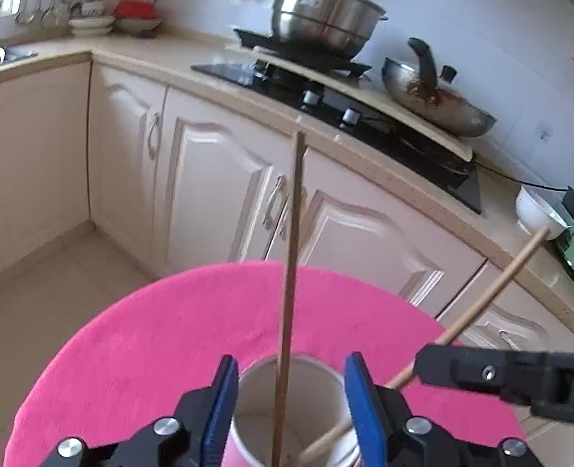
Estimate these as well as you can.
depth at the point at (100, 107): 878mm.
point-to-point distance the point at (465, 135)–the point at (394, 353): 568mm.
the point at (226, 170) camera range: 739mm.
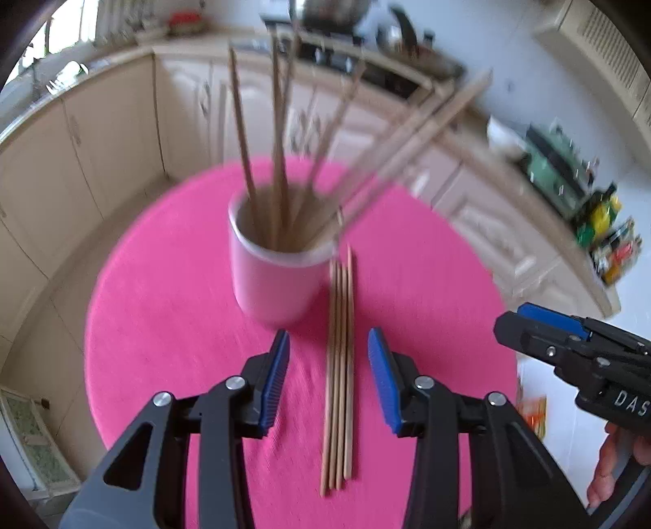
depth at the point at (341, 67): 521mm.
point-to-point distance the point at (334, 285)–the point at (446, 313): 154mm.
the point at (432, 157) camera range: 504mm.
